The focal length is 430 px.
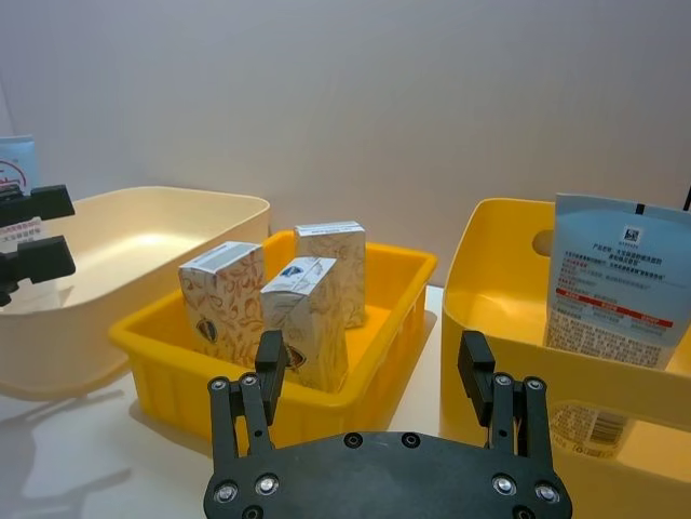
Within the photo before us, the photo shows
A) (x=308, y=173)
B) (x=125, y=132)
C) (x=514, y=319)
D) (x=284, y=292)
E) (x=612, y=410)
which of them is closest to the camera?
(x=612, y=410)

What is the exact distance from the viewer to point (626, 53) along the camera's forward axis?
0.37m

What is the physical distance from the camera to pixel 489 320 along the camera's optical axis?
0.45 meters

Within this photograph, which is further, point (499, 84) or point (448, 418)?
point (499, 84)

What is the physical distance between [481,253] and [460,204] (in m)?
0.06

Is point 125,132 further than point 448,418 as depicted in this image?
Yes

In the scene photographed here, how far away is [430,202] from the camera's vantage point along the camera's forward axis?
0.49m

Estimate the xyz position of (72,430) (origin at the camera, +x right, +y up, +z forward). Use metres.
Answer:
(-0.193, -0.121, 0.296)

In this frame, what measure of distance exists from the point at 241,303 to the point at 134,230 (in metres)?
0.39

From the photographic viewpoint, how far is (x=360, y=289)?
0.40 metres

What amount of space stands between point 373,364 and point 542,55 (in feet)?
1.11

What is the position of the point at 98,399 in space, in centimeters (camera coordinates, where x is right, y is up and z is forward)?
(-19.1, -10.7, 32.3)

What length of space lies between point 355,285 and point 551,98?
0.26m

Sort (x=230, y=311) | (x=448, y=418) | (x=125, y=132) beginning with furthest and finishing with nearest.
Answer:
(x=125, y=132) → (x=230, y=311) → (x=448, y=418)

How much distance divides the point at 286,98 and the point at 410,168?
174 mm

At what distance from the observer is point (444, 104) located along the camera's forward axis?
44.7cm

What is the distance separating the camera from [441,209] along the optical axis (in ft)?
1.61

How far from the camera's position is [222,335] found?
31.3 cm

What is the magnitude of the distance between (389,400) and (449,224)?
0.24 m

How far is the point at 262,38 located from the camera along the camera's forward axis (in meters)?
0.49

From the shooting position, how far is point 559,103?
407 millimetres

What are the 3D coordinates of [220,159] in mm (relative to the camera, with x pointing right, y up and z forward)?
(-175, 138, 584)
